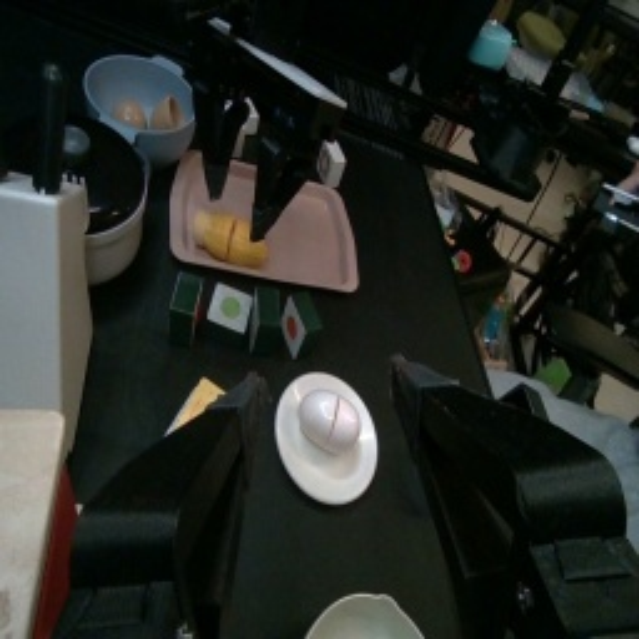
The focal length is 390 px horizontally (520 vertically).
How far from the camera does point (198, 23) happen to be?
0.973 ft

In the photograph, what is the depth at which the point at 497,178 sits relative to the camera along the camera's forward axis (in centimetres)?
77.1

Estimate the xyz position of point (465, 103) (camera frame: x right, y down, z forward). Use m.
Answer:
(0.291, -0.331, 0.783)

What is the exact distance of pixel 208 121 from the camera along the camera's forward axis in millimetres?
331

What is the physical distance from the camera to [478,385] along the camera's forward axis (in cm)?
52.7

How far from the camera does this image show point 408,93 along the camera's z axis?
726 mm

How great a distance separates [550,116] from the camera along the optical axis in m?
0.738

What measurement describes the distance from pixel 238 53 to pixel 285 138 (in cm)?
6.5

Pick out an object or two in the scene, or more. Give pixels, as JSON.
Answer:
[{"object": "small white plate", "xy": [283, 455]}, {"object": "blue bowl", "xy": [138, 101]}, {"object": "eggshell", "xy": [325, 425]}]

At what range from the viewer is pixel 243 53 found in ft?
0.978

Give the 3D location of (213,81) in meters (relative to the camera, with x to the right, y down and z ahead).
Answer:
(-0.087, -0.146, 0.314)

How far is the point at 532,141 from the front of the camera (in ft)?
2.382
